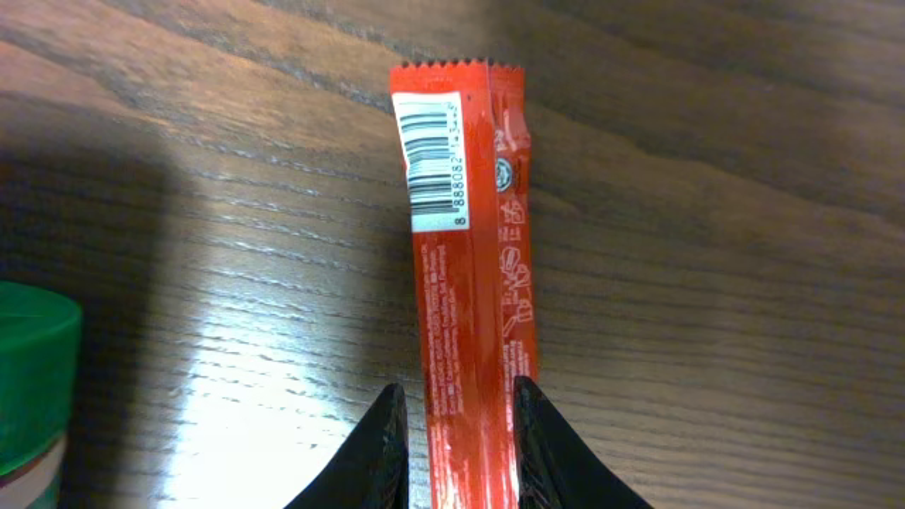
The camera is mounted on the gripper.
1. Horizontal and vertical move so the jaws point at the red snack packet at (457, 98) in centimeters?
The offset is 0.2 cm to the right and 6.0 cm up.
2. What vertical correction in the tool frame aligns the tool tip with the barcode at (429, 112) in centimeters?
5.6 cm up.
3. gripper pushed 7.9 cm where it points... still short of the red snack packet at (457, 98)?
No
